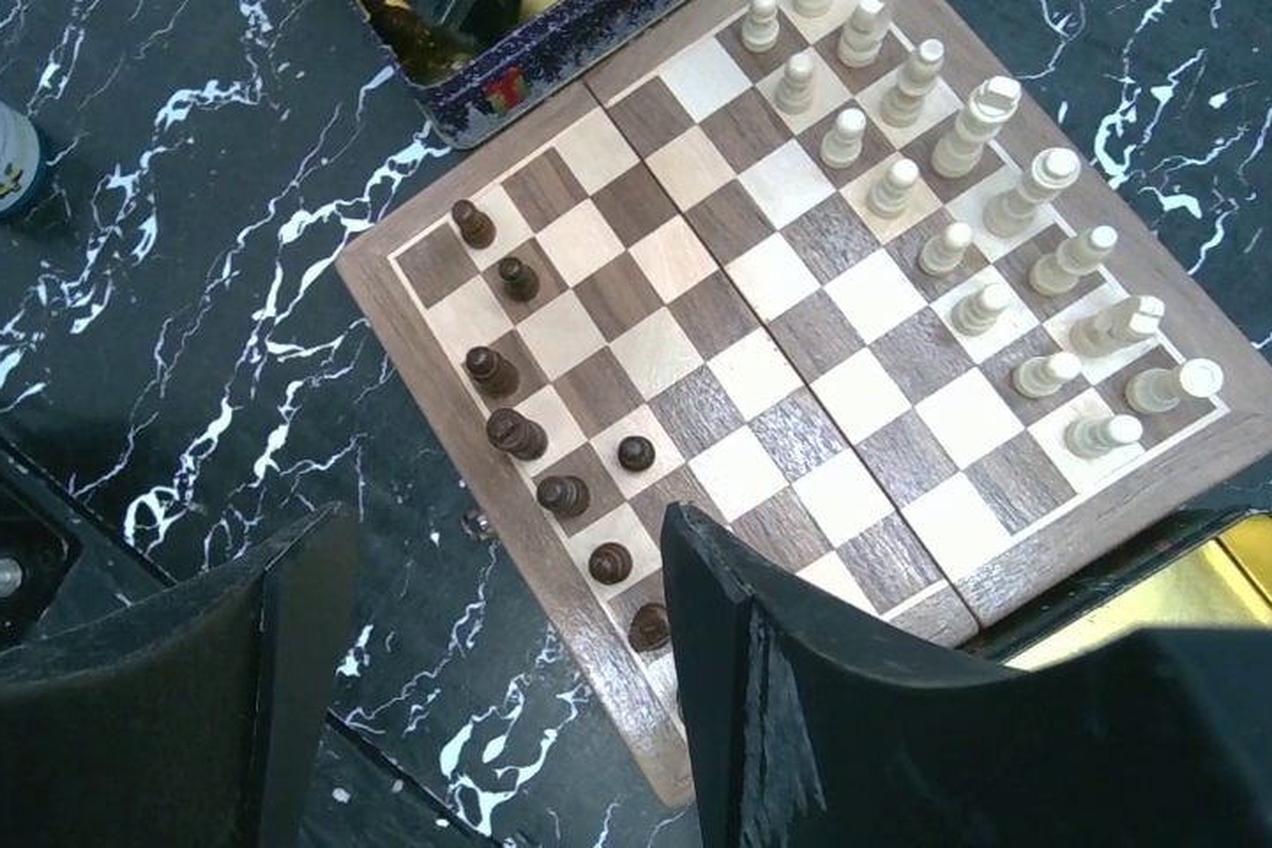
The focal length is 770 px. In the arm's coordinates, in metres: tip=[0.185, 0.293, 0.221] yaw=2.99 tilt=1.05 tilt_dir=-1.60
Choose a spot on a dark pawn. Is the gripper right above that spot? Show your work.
Dark pawn: at (495, 375)
Spot straight below the gripper: (612, 541)
Error right in the image ≈ -0.045 m
Error up in the image ≈ 0.068 m
Image right, in the arm's axes = (cos(yaw), sin(yaw)) = (cos(2.99), sin(2.99)) = (-0.989, 0.151)
Image up, in the arm's axes = (-sin(yaw), cos(yaw)) = (-0.151, -0.989)
Move = error right · image right + error up · image up = -0.045 · (-0.989, 0.151) + 0.068 · (-0.151, -0.989) = (0.034, -0.074) m
New position = tip + move = (0.185, 0.293) + (0.034, -0.074) = (0.219, 0.219) m
Length of the move = √(0.034² + (-0.074)²) = 0.081 m
Lined up (within 0.02 m)? 0.081 ≥ 0.02, so no
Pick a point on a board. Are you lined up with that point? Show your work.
Board: at (734, 331)
Spot straight below the gripper: (612, 541)
Error right in the image ≈ 0.052 m
Error up in the image ≈ 0.087 m
Image right, in the arm's axes = (cos(yaw), sin(yaw)) = (cos(2.99), sin(2.99)) = (-0.989, 0.151)
Image up, in the arm's axes = (-sin(yaw), cos(yaw)) = (-0.151, -0.989)
Move = error right · image right + error up · image up = 0.052 · (-0.989, 0.151) + 0.087 · (-0.151, -0.989) = (-0.065, -0.078) m
New position = tip + move = (0.185, 0.293) + (-0.065, -0.078) = (0.120, 0.215) m
Length of the move = √((-0.065)² + (-0.078)²) = 0.102 m
Lined up (within 0.02 m)? 0.102 ≥ 0.02, so no
